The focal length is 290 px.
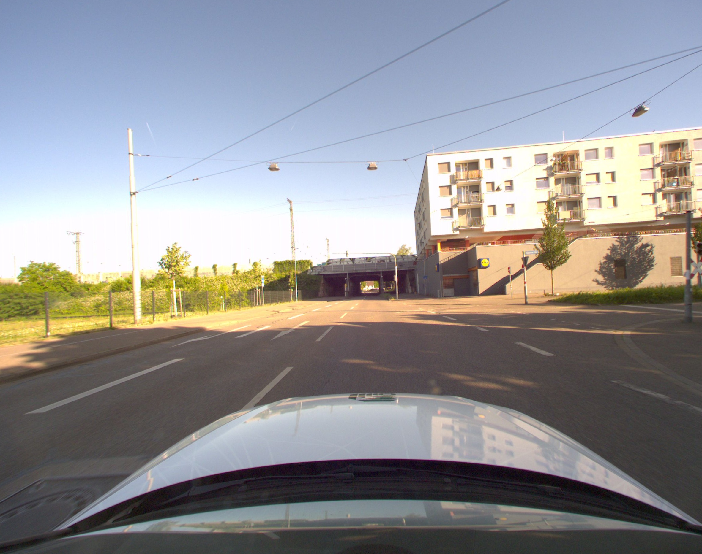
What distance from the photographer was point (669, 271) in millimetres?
27859

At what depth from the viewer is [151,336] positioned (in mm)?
11930

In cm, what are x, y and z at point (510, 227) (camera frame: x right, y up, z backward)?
(1892, 582, -3307)

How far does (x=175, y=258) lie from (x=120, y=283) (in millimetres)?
61902

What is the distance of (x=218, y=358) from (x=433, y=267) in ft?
113

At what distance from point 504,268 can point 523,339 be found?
2672 centimetres

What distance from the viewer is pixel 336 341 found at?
8.36 m

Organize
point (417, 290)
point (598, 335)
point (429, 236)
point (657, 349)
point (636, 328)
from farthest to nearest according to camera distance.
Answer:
point (417, 290) → point (429, 236) → point (636, 328) → point (598, 335) → point (657, 349)

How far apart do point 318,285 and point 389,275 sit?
1842cm

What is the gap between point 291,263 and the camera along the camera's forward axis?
224 ft

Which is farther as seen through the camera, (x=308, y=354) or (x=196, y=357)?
(x=196, y=357)

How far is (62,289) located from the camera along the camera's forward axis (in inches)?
2774

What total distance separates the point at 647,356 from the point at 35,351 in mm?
16426

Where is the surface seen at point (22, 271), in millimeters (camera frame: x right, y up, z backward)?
(-70056, 949, -66533)

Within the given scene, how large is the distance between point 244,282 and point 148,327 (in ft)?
168

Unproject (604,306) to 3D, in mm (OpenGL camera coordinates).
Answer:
(13458, -1542, -14418)

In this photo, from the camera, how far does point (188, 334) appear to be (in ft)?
40.3

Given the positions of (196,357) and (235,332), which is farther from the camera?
(235,332)

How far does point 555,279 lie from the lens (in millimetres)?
28809

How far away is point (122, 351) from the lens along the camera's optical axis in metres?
9.23

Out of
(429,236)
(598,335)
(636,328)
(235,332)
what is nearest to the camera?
(598,335)

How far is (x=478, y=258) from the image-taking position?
31.3m
